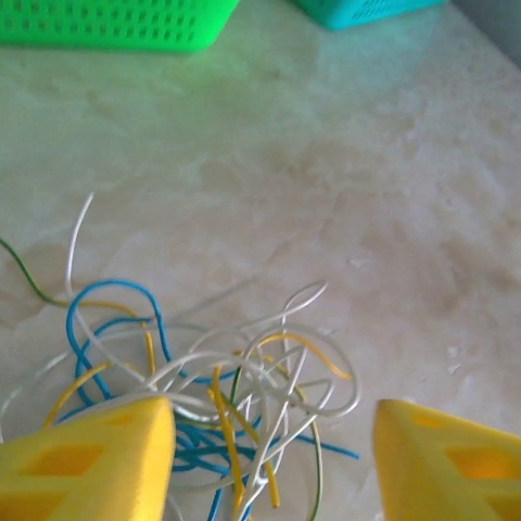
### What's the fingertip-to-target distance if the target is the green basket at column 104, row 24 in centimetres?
22

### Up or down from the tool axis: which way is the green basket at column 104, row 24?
up

